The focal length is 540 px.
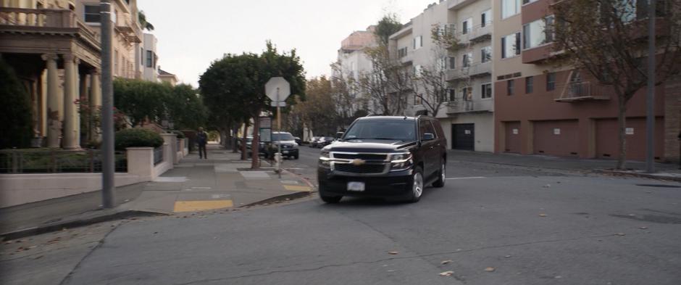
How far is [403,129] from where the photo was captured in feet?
37.9

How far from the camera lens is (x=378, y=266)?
594cm

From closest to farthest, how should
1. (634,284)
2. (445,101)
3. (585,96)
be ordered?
(634,284)
(585,96)
(445,101)

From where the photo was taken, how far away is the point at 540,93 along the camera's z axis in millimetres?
34719

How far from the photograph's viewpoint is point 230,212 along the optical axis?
10375 millimetres

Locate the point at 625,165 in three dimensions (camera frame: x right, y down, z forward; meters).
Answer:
(11.88, 0.97, 22.34)

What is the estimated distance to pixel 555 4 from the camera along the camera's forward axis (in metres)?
21.2

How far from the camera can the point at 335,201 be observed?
11.3 m

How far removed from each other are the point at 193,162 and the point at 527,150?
22346mm

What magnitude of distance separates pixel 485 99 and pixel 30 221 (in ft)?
119

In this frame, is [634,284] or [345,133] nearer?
[634,284]

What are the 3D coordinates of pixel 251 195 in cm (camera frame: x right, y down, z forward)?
(-208, 124, 1256)

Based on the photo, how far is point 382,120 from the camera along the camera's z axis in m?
11.8

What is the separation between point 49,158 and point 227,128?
3736 cm

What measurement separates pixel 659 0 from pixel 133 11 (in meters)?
38.1

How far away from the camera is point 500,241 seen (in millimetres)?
7059

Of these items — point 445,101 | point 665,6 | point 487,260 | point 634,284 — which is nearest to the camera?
point 634,284

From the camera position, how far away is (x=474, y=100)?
4316cm

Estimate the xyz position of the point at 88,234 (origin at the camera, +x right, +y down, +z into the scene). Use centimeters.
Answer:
(-406, 148, 863)

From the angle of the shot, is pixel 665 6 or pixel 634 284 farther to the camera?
pixel 665 6

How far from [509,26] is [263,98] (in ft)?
74.8

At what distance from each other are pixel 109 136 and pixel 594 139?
2779 cm

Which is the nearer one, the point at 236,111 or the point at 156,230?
the point at 156,230
